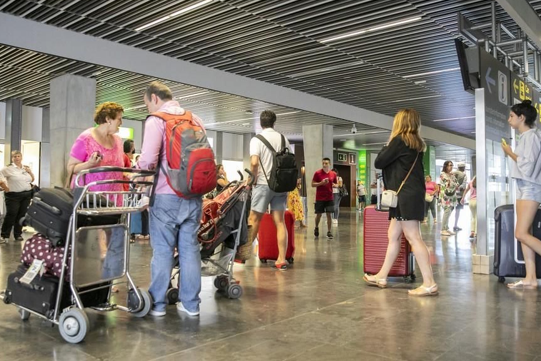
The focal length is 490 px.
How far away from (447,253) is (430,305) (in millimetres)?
3489

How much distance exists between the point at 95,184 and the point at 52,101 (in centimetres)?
898

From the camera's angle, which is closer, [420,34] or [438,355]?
[438,355]

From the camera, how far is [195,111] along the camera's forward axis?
15.4 meters

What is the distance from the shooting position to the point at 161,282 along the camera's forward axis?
320cm

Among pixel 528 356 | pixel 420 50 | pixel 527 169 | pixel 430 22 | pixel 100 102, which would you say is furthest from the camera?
pixel 100 102

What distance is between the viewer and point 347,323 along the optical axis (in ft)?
10.3

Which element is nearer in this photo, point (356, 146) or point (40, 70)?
point (40, 70)

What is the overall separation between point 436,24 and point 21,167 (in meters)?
7.34

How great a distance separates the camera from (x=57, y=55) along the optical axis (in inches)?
333

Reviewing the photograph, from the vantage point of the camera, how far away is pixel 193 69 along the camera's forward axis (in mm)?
10534

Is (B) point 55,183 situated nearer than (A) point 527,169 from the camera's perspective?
No

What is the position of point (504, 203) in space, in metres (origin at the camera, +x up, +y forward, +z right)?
(-0.28, 6.10, 2.95)

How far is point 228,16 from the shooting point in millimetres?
7665

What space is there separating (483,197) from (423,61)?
5653 mm

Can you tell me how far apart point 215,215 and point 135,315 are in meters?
1.02

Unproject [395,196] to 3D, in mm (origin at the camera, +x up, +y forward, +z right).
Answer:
(-131, 4061, 1049)

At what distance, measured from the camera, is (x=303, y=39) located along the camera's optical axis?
881 cm

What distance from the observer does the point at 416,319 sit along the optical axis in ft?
10.7

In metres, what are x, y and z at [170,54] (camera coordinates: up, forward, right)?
(2.54, 9.85, -2.02)

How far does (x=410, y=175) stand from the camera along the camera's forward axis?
4.13m

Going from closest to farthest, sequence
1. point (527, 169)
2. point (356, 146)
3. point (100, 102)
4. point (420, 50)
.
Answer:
point (527, 169) → point (420, 50) → point (100, 102) → point (356, 146)

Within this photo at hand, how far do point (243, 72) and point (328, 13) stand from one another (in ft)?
14.2
